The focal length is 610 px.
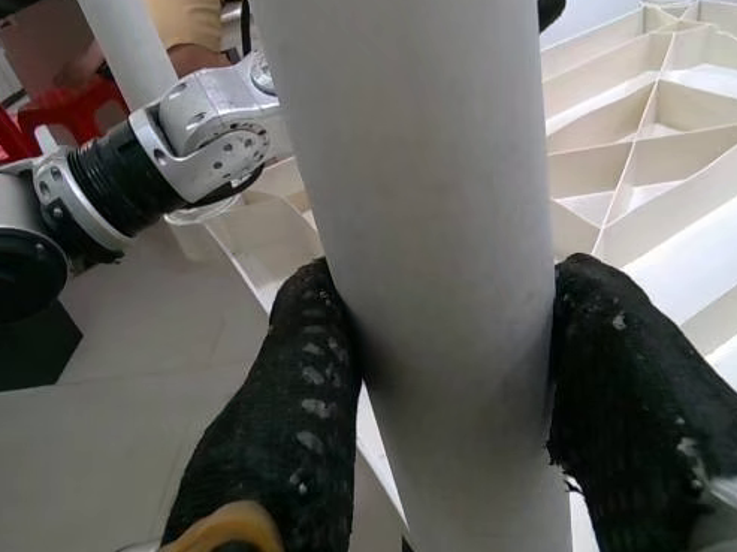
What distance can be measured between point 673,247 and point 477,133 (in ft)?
1.006

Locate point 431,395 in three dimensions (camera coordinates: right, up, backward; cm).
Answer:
(0.9, -1.6, -8.3)

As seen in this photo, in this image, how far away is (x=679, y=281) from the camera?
0.305 metres

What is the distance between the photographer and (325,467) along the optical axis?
0.062 metres

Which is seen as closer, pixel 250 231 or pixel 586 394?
pixel 586 394

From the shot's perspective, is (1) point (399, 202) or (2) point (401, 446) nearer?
(1) point (399, 202)

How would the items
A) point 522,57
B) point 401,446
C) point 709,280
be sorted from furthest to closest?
point 709,280 > point 401,446 > point 522,57

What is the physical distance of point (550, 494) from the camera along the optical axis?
99 mm

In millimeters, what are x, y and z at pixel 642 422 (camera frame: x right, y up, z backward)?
(28, -15, -62)

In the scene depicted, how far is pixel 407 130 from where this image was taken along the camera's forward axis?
0.208ft

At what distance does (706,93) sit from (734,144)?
7.6 centimetres

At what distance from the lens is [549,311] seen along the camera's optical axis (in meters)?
0.082

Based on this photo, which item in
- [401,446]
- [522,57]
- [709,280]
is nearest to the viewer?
[522,57]

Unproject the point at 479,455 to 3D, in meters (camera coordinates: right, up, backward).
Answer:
(0.016, -0.026, -0.089)

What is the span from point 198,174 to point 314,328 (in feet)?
0.861

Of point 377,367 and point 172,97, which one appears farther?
point 172,97

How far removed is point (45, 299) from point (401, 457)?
0.960 ft

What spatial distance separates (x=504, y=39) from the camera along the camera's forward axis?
62mm

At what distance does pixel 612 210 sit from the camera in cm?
34.0

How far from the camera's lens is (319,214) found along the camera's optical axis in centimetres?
7.8

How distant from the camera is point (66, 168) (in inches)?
12.61

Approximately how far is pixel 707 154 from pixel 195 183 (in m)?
0.305

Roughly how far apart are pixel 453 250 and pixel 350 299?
1.8 centimetres
